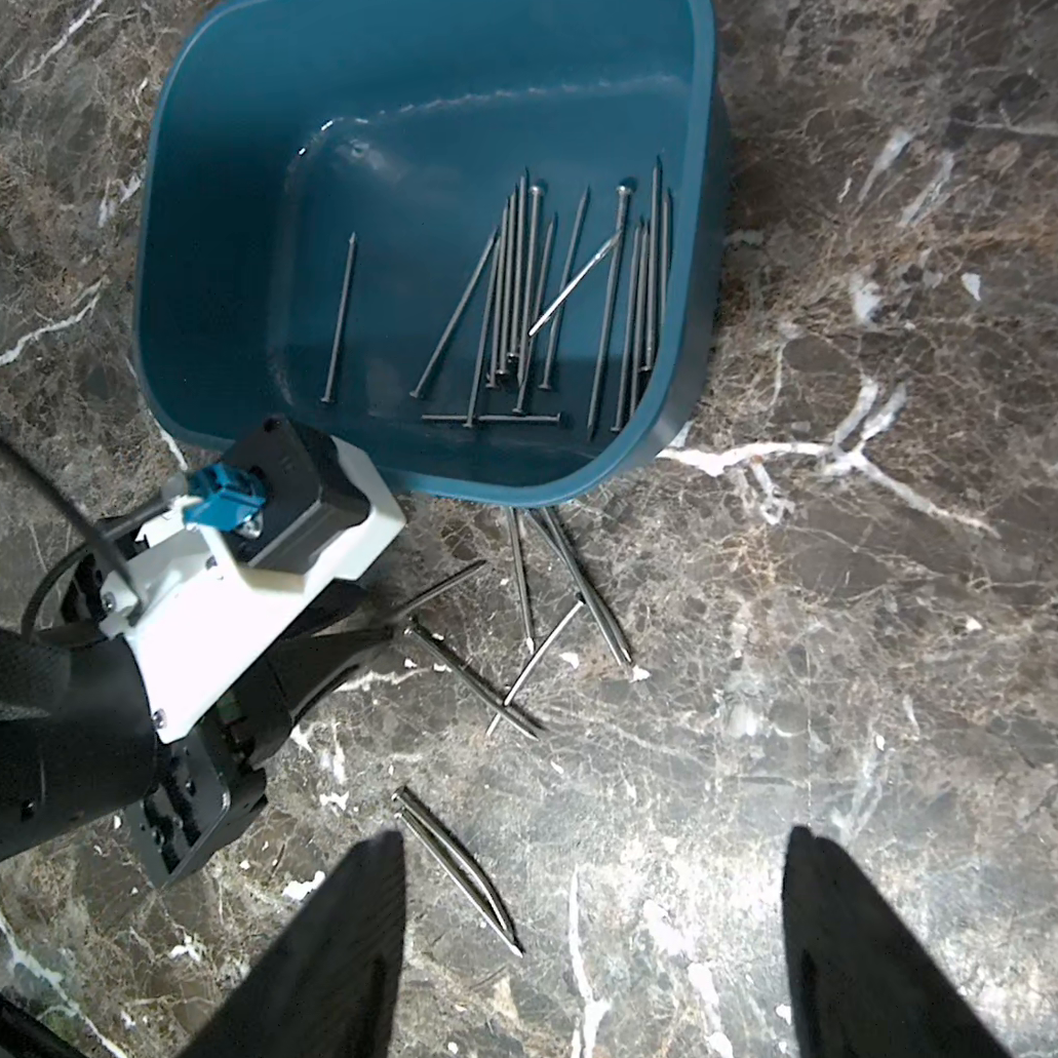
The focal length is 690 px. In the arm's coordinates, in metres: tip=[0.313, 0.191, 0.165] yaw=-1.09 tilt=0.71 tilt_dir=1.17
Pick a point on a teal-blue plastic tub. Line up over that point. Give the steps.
Teal-blue plastic tub: at (246, 187)
Where the gripper would land: (811, 663)
Gap right in the picture ≈ -0.244 m
Gap up in the picture ≈ 0.186 m
Picture right, in the arm's axes = (cos(yaw), sin(yaw)) = (cos(-1.09), sin(-1.09)) = (0.462, -0.887)
Picture up, in the arm's axes = (-sin(yaw), cos(yaw)) = (0.887, 0.462)
Move = gap right · picture right + gap up · picture up = -0.244 · (0.462, -0.887) + 0.186 · (0.887, 0.462) = (0.052, 0.302) m
Goal = tip + move = (0.313, 0.191) + (0.052, 0.302) = (0.365, 0.493) m
Distance to move = √(0.052² + 0.302²) = 0.306 m
Lined up already (within 0.02 m)? 0.306 ≥ 0.02, so no
